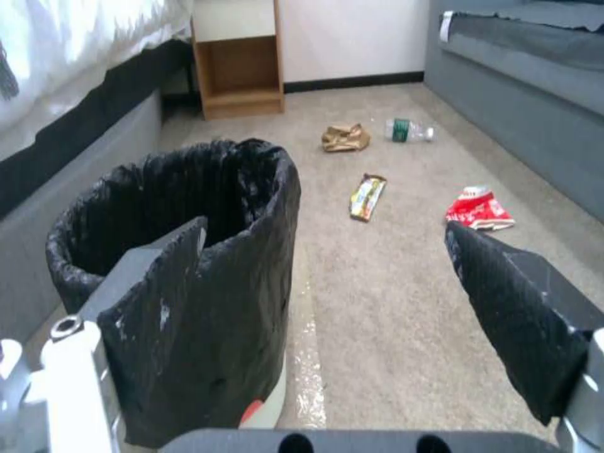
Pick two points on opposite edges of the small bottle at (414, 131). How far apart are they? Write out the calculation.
Real size ≈ 17.4 cm
Opposite edges: (386, 129), (434, 134)
Size in the image = √((434 − 386)² + (134 − 129)²) = 48 px
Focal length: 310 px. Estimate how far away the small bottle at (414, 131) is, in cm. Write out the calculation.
Distance = focal length × real size / size in the image = 310 × 17.4 / 48 = 112.4 cm
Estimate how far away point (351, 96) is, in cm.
163.9
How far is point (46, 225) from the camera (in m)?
0.580
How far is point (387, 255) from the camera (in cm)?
70.4
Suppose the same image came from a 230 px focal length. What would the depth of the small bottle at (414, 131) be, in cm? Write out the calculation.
Distance = focal length × real size / size in the image = 230 × 17.4 / 48 = 83.4 cm
